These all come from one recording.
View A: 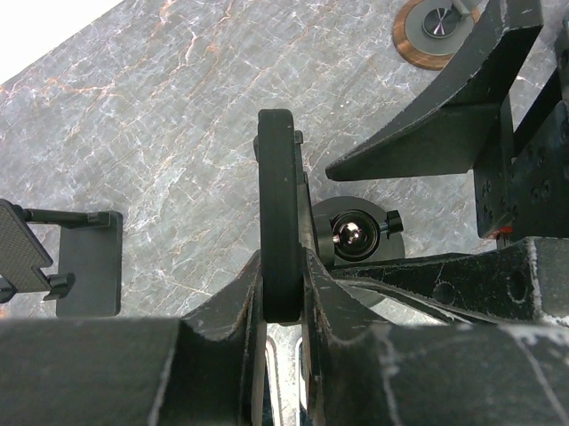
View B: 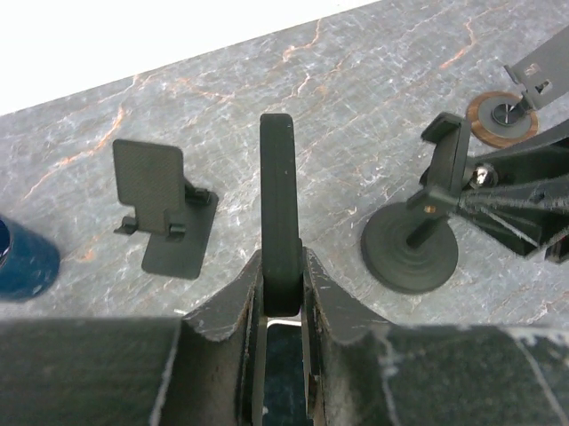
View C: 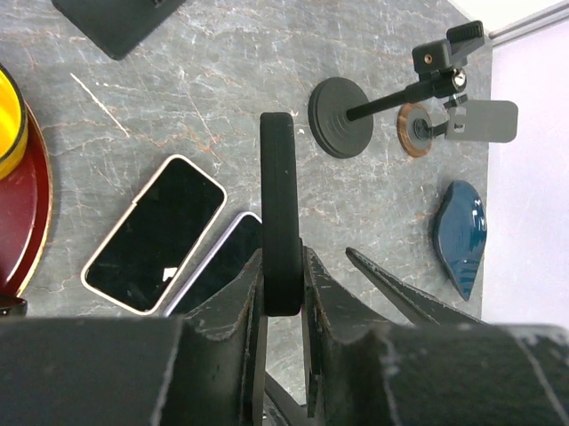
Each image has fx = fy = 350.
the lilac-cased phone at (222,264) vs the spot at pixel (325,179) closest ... the lilac-cased phone at (222,264)
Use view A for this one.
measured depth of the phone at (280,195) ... 4.4 inches
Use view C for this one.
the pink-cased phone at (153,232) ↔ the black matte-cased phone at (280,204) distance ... 10.0 inches
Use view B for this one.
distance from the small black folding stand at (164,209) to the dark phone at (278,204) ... 10.2 inches
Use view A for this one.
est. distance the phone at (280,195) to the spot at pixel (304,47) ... 13.4 inches
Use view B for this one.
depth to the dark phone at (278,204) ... 4.3 inches
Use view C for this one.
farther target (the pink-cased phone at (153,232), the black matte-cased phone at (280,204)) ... the pink-cased phone
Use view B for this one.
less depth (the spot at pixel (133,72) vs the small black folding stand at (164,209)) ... the small black folding stand at (164,209)
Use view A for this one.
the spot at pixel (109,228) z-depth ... 14.9 inches
